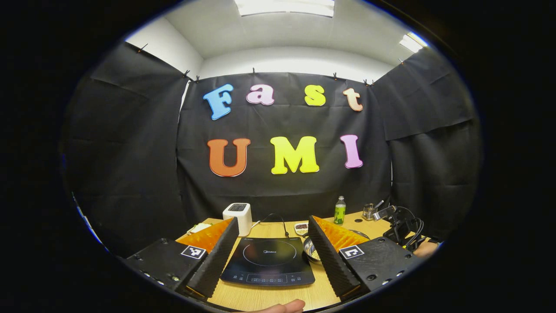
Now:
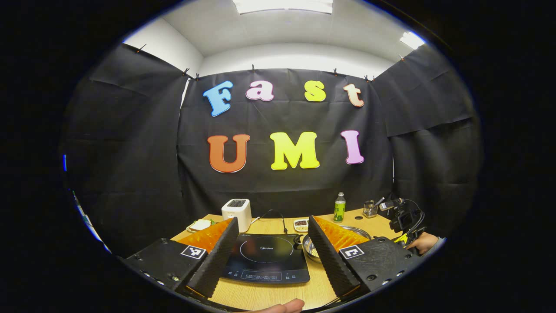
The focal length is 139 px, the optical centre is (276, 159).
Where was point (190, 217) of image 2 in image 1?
[190, 221]
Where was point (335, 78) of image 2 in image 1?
[335, 83]
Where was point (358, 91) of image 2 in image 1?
[357, 95]
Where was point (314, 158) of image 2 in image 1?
[314, 162]
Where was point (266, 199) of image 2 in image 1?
[267, 203]
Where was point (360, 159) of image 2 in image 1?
[359, 163]
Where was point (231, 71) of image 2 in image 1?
[231, 74]
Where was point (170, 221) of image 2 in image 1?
[170, 225]
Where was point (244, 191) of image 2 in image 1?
[244, 195]
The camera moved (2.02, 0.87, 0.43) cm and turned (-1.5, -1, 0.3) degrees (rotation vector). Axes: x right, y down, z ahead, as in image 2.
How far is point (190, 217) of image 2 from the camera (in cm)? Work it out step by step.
Match in image 1: (190, 221)
Lens distortion: too large to triangulate
Depth by eye ≈ 93.5 cm
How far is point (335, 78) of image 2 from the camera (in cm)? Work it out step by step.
Match in image 1: (335, 83)
Lens distortion: too large to triangulate
Depth by eye ≈ 114.6 cm
